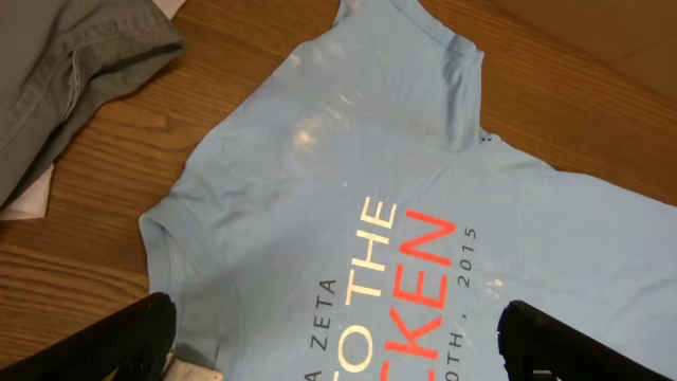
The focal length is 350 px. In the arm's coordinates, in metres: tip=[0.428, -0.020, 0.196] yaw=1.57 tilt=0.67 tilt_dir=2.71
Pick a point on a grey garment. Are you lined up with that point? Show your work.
Grey garment: pixel (86, 48)
Spot straight below the gripper: (262, 263)
Offset right in the image ≈ -0.119 m
Offset up in the image ≈ 0.136 m
Image right, in the arm's axes = (cos(yaw), sin(yaw)) = (cos(1.57), sin(1.57)) = (0.001, 1.000)
Image up, in the arm's axes = (-sin(yaw), cos(yaw)) = (-1.000, 0.001)
Move = offset right · image right + offset up · image up = -0.119 · (0.001, 1.000) + 0.136 · (-1.000, 0.001) = (-0.136, -0.119) m
Target = tip + move = (0.428, -0.020) + (-0.136, -0.119) = (0.292, -0.139) m
Distance to move = √((-0.136)² + (-0.119)²) = 0.181 m
Lined up (within 0.02 m)? 0.181 ≥ 0.02, so no
